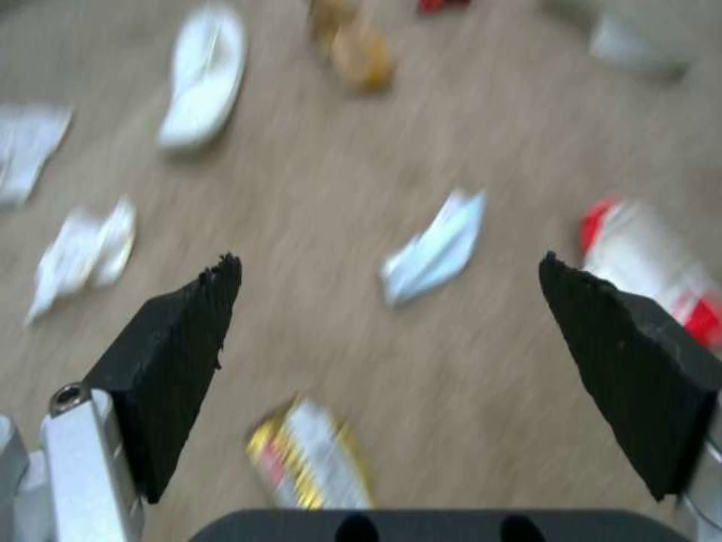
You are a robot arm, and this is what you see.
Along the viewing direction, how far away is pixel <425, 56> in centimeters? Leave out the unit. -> 62.2
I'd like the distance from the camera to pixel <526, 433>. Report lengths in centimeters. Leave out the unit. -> 34.7
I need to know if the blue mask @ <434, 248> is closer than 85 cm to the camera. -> Yes.
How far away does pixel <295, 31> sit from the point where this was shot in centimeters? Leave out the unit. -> 64.2
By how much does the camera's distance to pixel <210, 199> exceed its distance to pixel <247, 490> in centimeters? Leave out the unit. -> 14.6
